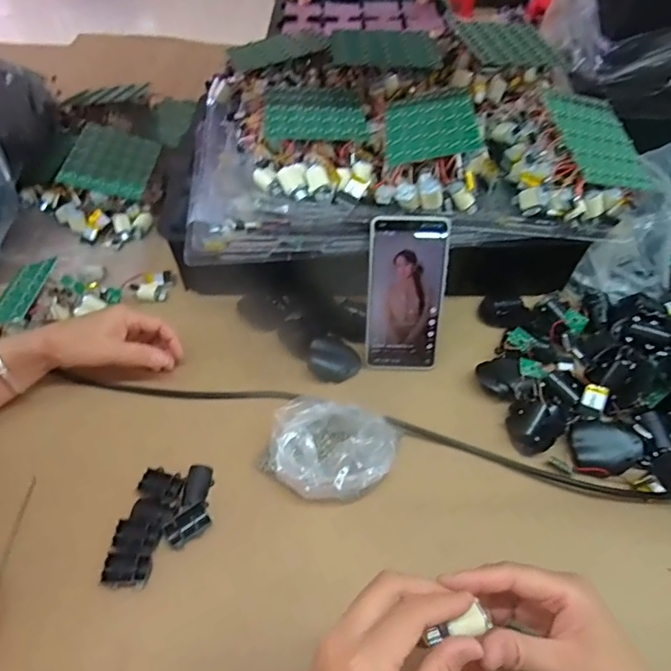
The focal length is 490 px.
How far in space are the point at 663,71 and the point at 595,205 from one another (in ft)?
1.856

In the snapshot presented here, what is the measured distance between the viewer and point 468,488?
1.450ft

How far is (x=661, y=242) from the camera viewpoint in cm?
60.3

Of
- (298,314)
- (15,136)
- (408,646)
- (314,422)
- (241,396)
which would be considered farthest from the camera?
(15,136)

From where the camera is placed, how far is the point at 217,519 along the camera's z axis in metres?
0.433

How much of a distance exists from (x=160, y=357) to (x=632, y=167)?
0.534 metres

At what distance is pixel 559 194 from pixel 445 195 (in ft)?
0.372

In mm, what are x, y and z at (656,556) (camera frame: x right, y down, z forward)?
(274, 189, 415)

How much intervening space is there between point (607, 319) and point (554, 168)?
0.626 feet

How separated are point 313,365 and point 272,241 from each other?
0.445ft

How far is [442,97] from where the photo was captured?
1.729 feet

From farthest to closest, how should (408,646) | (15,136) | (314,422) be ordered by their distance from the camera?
(15,136), (314,422), (408,646)

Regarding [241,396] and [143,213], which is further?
[143,213]

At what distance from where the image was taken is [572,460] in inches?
18.32

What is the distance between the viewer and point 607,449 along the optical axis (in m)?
0.457

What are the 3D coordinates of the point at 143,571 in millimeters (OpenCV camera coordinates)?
(-158, 195, 401)

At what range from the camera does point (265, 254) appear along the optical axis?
501 millimetres

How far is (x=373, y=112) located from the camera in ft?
1.799

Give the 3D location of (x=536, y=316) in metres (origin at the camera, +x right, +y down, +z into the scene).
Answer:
(0.240, -0.022, 0.580)

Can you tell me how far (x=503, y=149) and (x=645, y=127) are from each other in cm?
72.8

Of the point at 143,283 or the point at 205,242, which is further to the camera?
the point at 143,283

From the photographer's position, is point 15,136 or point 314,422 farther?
point 15,136

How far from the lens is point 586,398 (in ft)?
1.604
